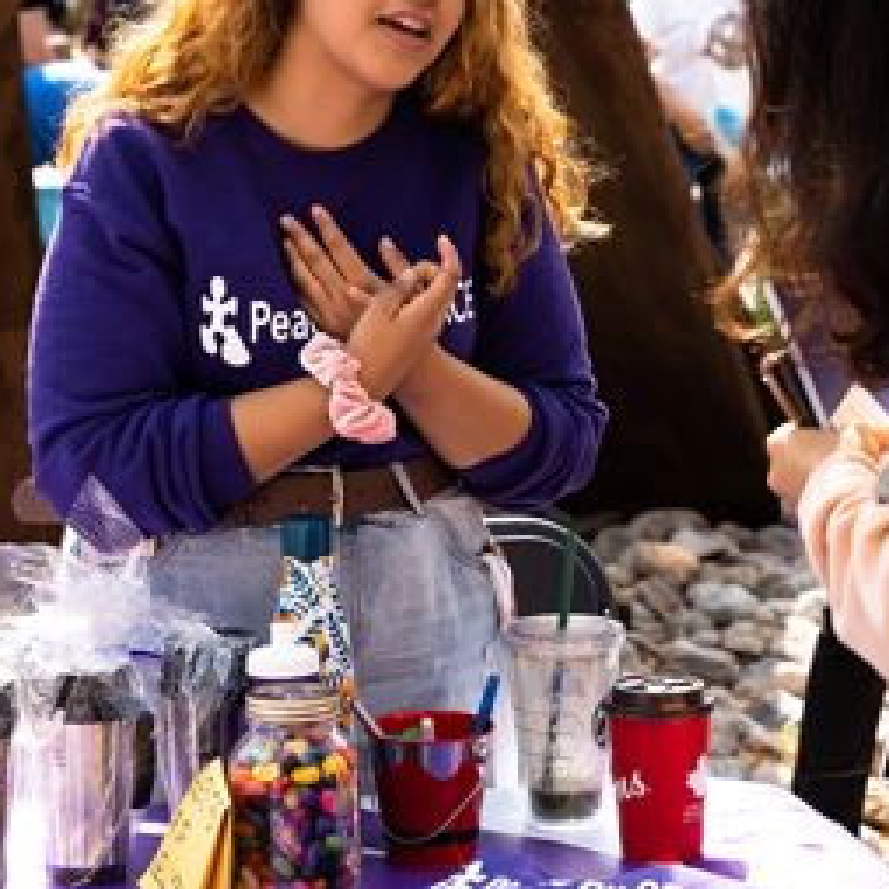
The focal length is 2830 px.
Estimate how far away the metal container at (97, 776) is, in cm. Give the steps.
Opposite edges: (94, 671), (85, 886)
Real size ≈ 20.1 cm
Size in pixels = √((94 - 85)² + (886 - 671)²) = 215 px
Distance from the camera = focal length · real size / size in pixels = 2830 · 20.1 / 215 = 264.6 cm
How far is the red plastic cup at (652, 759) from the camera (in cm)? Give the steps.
Opposite edges: (658, 675), (658, 864)
Real size ≈ 18.0 cm
Size in pixels = 864 - 675 = 189 px
Distance from the camera = focal length · real size / size in pixels = 2830 · 18.0 / 189 = 269.5 cm
